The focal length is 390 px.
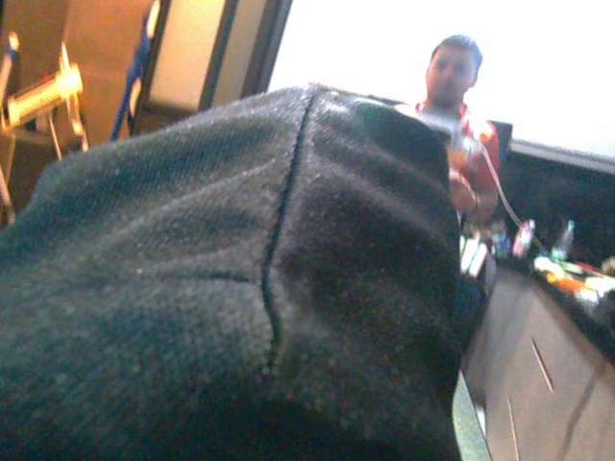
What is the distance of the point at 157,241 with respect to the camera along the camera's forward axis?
7.3 cm

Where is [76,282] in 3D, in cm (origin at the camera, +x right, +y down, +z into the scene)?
(-4.3, 1.0, 7.1)

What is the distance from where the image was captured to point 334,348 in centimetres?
6.9

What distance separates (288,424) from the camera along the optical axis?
0.062 m

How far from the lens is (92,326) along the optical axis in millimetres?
64

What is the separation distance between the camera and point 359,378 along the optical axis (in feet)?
0.227

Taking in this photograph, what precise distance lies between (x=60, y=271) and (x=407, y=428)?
7.2 cm

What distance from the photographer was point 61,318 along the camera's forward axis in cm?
6.6

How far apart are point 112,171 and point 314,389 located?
0.176 feet

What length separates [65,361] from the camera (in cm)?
6.0

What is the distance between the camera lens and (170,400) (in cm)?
5.9

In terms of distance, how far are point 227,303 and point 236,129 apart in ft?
0.107

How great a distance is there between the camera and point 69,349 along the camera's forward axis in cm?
6.1

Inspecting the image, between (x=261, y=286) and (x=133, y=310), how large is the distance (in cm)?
2.2

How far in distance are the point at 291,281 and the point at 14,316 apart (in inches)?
1.97

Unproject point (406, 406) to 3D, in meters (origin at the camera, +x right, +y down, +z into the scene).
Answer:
(0.019, 0.034, 0.073)

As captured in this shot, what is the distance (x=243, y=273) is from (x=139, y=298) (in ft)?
0.059

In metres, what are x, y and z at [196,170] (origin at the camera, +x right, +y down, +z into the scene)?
(-0.021, -0.010, 0.071)
